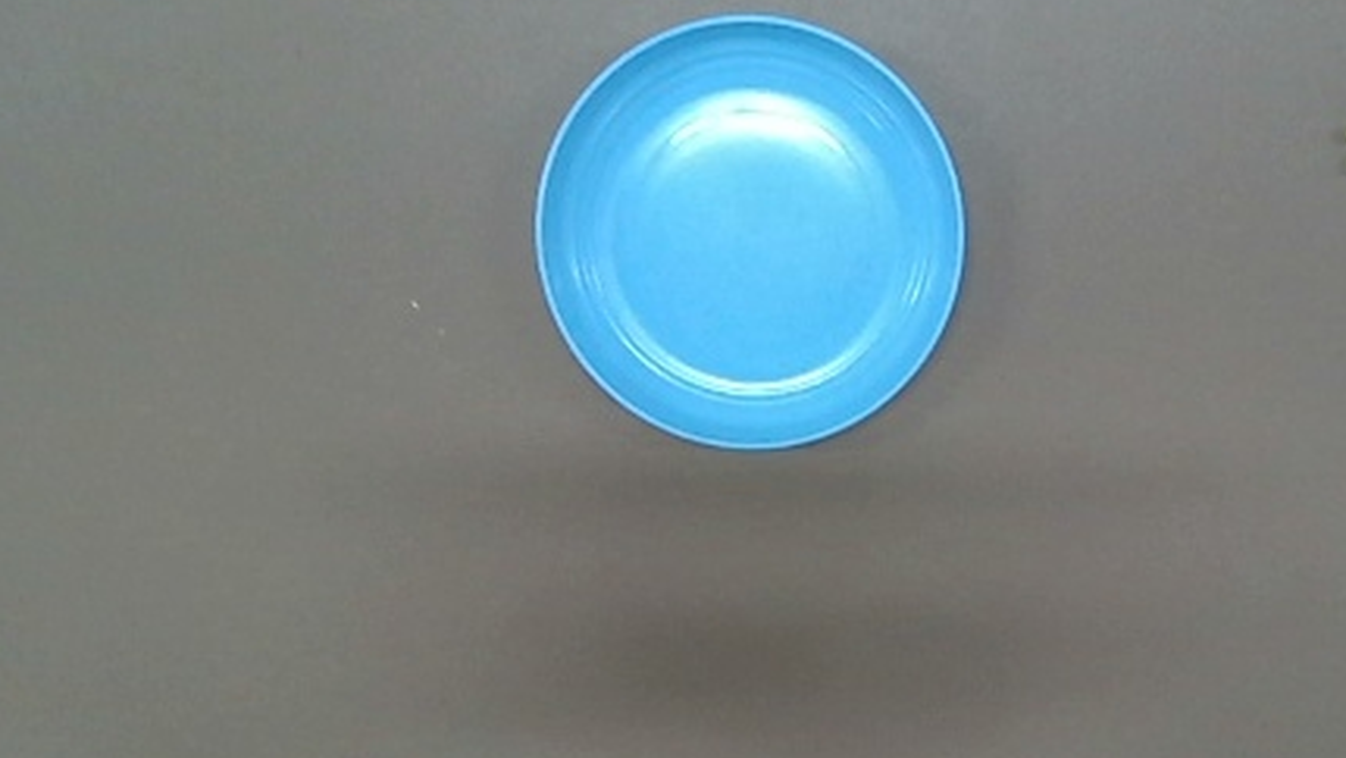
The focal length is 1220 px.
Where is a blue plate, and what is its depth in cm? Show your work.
Location: (746, 214)
Edges: (749, 17), (749, 446)
Span in pixels = 446 - 17 = 429 px
Physical span ≈ 19.6 cm
Distance = focal length · physical span / span in pixels = 1220 · 19.6 / 429 = 55.7 cm
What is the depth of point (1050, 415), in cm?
60.4
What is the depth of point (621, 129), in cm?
55.6
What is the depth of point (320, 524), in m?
0.617
